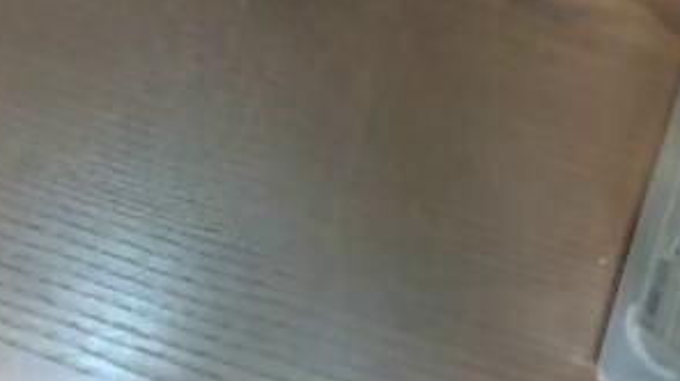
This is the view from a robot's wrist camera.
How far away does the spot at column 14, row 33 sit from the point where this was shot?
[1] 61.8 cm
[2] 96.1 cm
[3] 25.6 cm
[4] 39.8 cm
3

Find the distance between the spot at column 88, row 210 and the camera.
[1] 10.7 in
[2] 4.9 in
1

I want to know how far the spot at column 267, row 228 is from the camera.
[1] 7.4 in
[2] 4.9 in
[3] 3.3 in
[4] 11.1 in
4

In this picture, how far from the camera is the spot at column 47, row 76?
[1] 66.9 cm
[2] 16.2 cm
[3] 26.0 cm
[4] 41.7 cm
3

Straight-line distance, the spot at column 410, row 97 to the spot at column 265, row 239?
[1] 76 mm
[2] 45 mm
1

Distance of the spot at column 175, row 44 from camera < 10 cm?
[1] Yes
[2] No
2

